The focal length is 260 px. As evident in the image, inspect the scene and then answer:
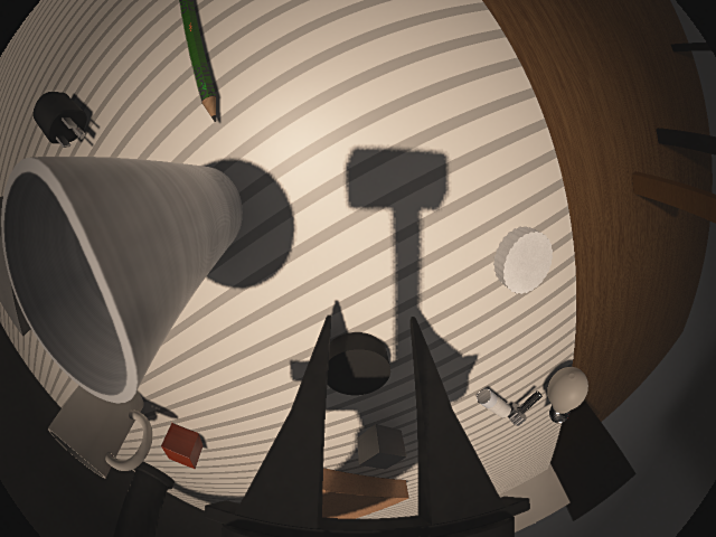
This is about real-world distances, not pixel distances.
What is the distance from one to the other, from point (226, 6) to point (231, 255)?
5.58 inches

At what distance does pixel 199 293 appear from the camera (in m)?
0.135

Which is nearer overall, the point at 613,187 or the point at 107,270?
the point at 107,270

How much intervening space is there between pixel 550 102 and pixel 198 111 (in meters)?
1.246

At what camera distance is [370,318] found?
0.484ft

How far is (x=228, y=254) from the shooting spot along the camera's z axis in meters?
0.127

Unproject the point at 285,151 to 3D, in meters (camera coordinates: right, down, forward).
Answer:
(-0.034, -0.055, 0.109)

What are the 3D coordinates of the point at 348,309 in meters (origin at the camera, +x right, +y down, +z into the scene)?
(-0.005, 0.023, 0.144)

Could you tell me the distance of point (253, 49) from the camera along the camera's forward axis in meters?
0.086

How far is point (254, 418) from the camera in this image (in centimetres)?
18.4

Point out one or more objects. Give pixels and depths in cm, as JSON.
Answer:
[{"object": "battery", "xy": [493, 403], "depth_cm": 17.5}, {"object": "cube", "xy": [380, 446], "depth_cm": 17.1}, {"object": "cup", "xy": [126, 250], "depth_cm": 3.6}, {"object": "bolt", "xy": [519, 411], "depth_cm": 18.9}, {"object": "cap", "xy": [357, 364], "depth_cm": 14.0}, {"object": "pencil", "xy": [198, 57], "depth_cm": 7.8}]

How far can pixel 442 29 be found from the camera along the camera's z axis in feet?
0.282

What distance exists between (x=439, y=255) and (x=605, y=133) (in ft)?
4.975

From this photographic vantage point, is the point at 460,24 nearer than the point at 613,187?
Yes

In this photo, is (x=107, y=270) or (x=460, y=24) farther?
(x=460, y=24)

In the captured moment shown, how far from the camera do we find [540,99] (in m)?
0.708

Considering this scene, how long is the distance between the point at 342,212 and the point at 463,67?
9.9 cm

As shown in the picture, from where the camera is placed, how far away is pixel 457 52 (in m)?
0.091
